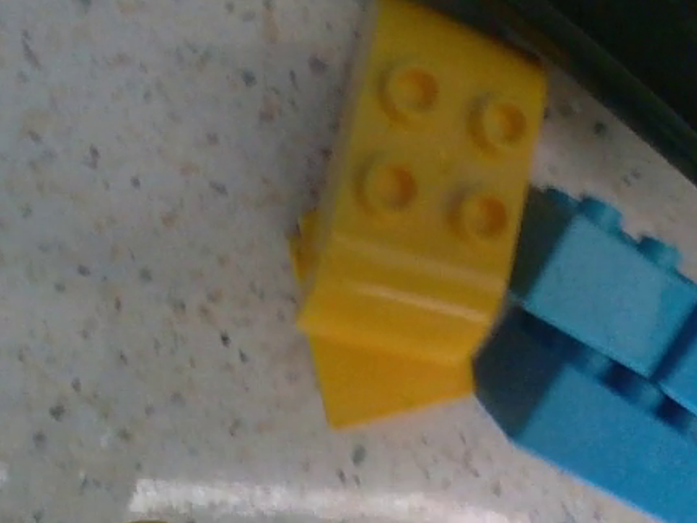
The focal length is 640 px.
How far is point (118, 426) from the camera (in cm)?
13.3
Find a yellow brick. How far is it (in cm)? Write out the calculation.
Position in the image: (424, 207)
Edge pixels: (384, 351), (469, 30)
Apparent size = √((469 − 384)² + (351 − 30)²) = 332 px
Physical size ≈ 5.7 cm
Depth = focal length × physical size / apparent size = 640 × 5.7 / 332 = 11.0 cm
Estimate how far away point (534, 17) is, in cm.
9.8
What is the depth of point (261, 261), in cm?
13.0
